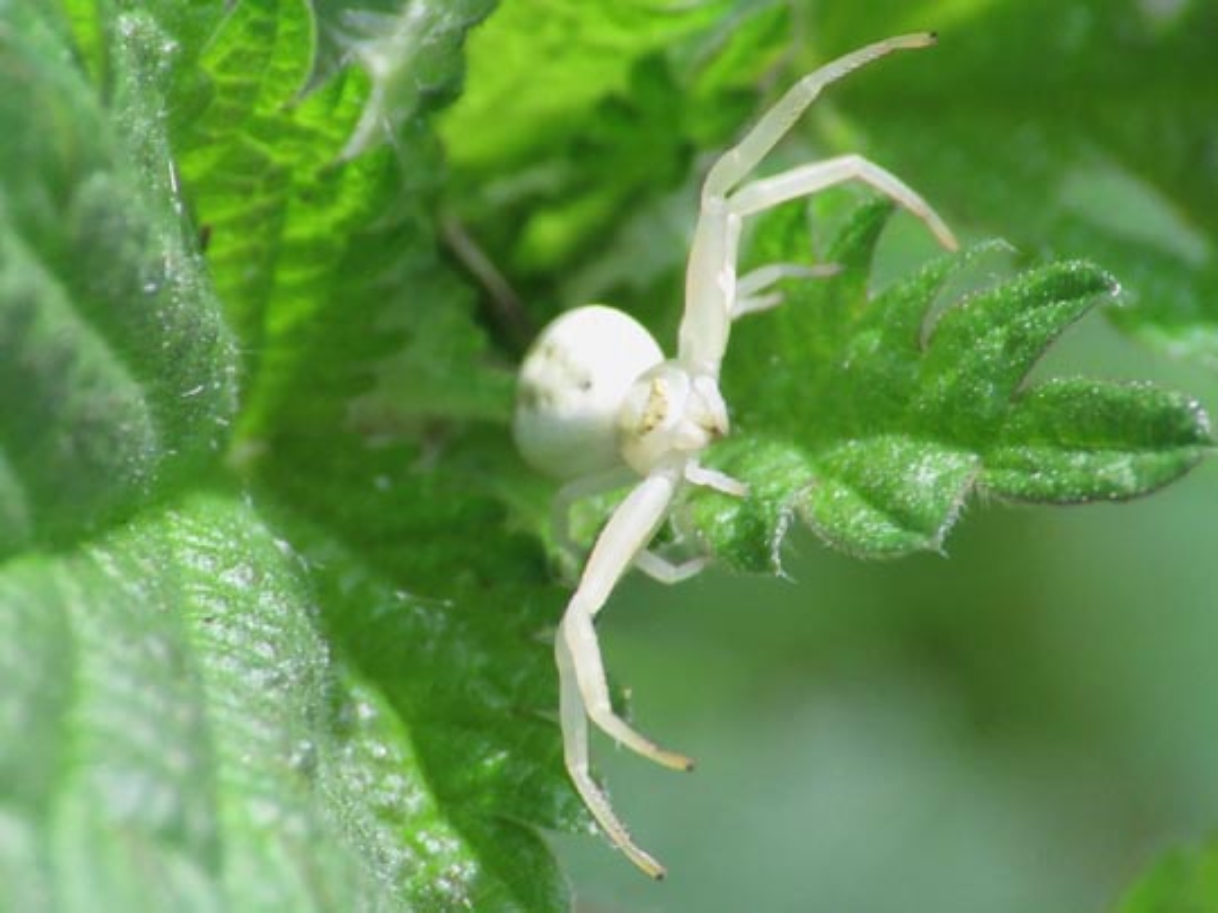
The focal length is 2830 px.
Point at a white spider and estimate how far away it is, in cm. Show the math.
Pixel: (662, 406)
Edge pixels: (567, 765), (865, 48)
Size in the image = √((865 - 567)² + (765 - 48)²) = 776 px
Actual size ≈ 2.3 cm
Distance = focal length × actual size / size in the image = 2830 × 2.3 / 776 = 8.4 cm
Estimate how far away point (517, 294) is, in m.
0.09
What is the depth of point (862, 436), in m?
0.07
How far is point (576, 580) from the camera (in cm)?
8.1
